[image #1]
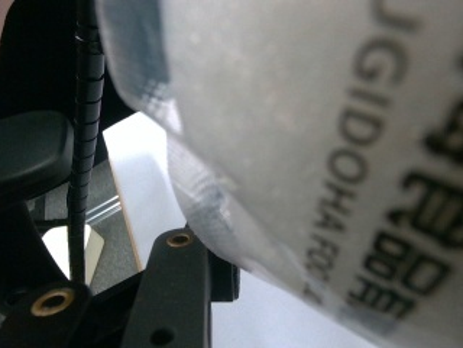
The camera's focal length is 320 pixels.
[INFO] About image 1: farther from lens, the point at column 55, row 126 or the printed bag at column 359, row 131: The point at column 55, row 126.
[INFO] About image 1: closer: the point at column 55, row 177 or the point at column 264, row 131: The point at column 264, row 131.
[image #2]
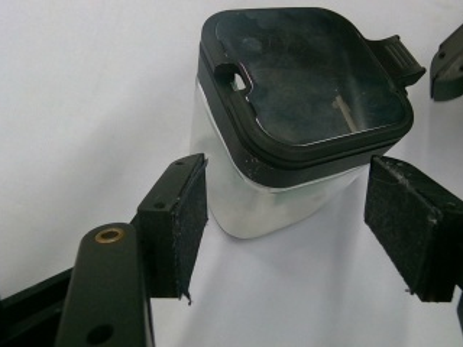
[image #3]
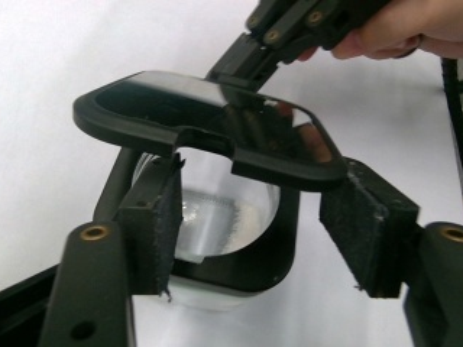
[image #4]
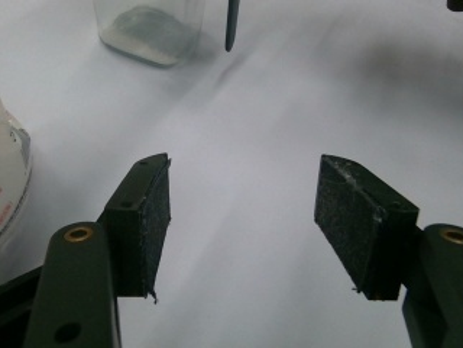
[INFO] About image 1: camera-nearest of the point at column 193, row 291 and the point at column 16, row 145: The point at column 193, row 291.
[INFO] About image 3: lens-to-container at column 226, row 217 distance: 20.5 centimetres.
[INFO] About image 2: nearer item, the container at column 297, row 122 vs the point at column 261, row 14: The container at column 297, row 122.
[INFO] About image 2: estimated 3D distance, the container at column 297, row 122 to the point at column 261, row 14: 5.4 centimetres.
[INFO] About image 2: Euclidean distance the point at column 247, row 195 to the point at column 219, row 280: 5.6 centimetres.
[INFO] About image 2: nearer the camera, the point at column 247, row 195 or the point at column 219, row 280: The point at column 247, row 195.
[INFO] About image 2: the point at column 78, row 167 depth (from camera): 17.9 centimetres.
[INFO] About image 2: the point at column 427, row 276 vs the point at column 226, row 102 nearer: The point at column 427, row 276.
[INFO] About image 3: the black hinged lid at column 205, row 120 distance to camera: 8.9 centimetres.
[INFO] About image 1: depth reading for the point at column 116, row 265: 113.6 centimetres.
